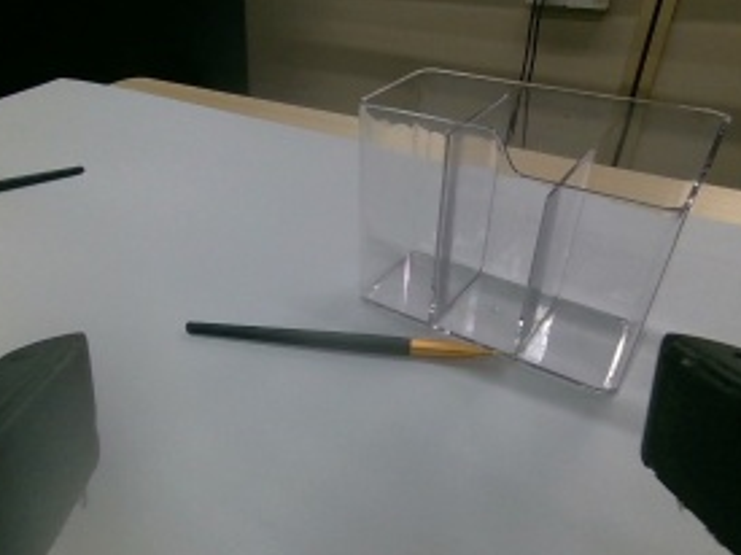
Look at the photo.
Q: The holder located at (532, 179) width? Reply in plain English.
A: That'd be about 12.3 cm.
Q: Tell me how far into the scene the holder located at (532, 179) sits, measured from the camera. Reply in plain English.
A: I'd say 20.9 cm.
